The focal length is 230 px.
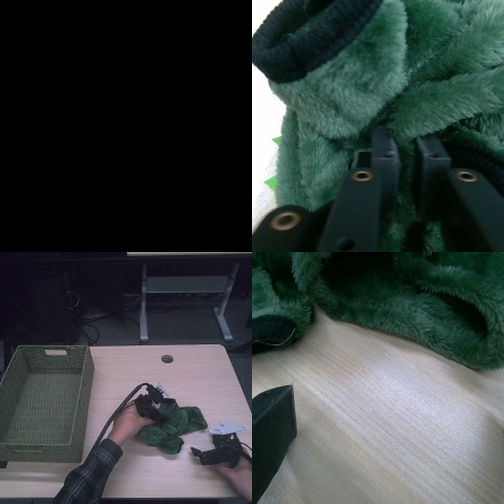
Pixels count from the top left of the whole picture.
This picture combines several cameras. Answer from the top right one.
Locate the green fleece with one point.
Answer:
(472,79)

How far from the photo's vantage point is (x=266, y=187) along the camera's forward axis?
4.41 inches

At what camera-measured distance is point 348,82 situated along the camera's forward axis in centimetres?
8.3

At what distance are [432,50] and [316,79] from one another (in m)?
0.047

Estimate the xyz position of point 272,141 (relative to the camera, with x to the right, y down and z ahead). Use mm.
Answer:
(-54, 8, 118)

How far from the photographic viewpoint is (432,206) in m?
0.077

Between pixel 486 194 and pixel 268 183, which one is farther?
pixel 268 183

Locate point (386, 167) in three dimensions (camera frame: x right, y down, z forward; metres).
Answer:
(0.003, 0.014, 0.077)

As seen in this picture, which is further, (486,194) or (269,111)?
(269,111)

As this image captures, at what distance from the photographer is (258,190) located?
111mm

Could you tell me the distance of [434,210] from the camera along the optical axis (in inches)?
3.05

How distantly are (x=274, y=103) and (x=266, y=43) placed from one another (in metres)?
0.045

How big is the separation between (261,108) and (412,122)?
3.30 inches

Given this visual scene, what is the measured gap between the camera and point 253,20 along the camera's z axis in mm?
131

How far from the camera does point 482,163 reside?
7.6cm

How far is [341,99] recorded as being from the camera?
78mm

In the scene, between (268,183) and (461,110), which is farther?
(268,183)
